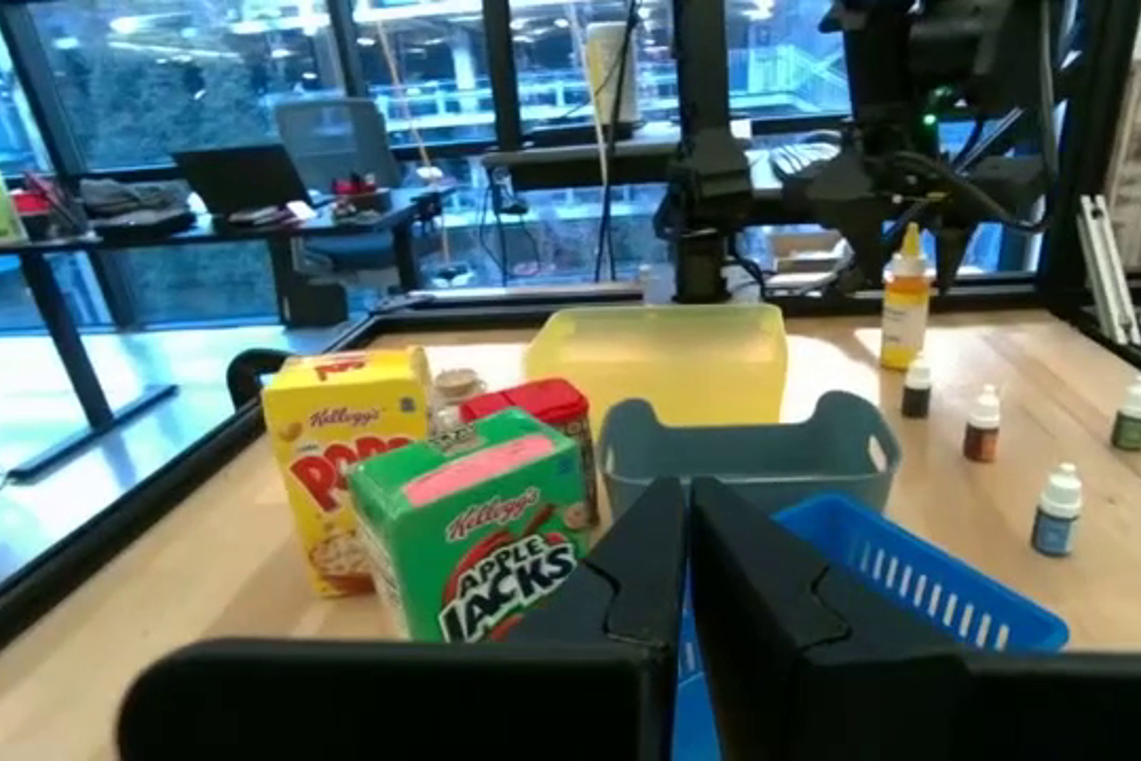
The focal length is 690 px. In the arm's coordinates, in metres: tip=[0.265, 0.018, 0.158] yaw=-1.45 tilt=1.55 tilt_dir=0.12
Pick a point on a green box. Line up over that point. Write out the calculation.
Green box: at (472, 527)
Where the gripper would land: below the image
Offset right in the image ≈ -0.064 m
Offset up in the image ≈ 0.103 m
Image right, in the arm's axes = (cos(yaw), sin(yaw)) = (cos(-1.45), sin(-1.45)) = (0.121, -0.993)
Image up, in the arm's axes = (-sin(yaw), cos(yaw)) = (0.993, 0.121)
Move = offset right · image right + offset up · image up = -0.064 · (0.121, -0.993) + 0.103 · (0.993, 0.121) = (0.095, 0.076) m
Goal = tip + move = (0.265, 0.018) + (0.095, 0.076) = (0.360, 0.094) m
Distance to move = √(0.095² + 0.076²) = 0.122 m
Already lined up (within 0.02 m)? 0.122 ≥ 0.02, so no
